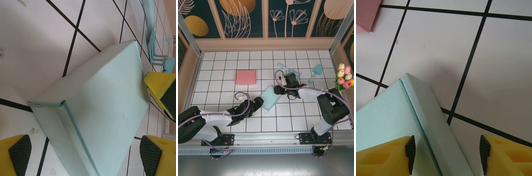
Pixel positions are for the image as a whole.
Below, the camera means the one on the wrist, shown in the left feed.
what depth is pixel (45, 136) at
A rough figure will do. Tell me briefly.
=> It's 5 inches away.
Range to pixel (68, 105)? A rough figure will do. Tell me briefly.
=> Somewhere near 4 inches.
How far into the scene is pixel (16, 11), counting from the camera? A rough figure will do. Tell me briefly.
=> The camera is 4 inches from pixel (16, 11).
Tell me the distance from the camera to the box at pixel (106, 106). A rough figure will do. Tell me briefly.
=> Somewhere near 5 inches.
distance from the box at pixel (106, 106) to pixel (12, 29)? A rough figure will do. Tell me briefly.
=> About 4 inches, straight-line.
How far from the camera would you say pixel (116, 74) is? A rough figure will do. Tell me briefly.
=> About 6 inches from the camera.
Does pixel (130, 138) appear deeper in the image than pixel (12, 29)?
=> Yes
